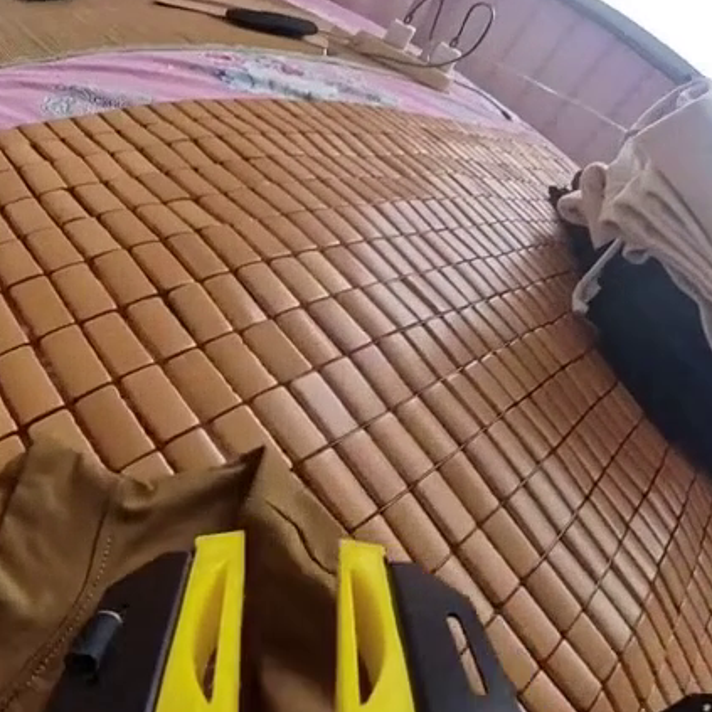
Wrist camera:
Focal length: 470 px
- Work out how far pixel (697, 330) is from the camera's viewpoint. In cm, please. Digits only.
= 37.5
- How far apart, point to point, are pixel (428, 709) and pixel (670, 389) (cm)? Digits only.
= 43.4
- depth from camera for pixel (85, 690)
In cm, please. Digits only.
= 5.6
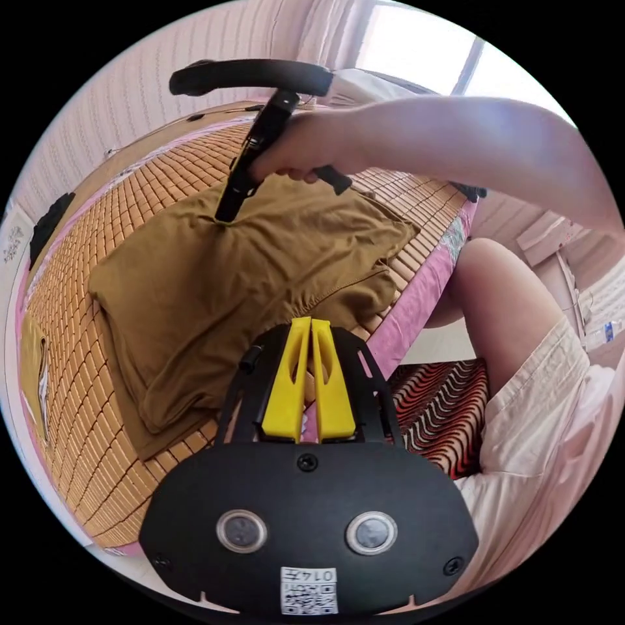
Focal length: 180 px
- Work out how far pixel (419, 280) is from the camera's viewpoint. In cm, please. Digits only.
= 24.6
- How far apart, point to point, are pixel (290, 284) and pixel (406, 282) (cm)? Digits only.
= 15.9
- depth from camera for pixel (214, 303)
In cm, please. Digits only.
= 18.1
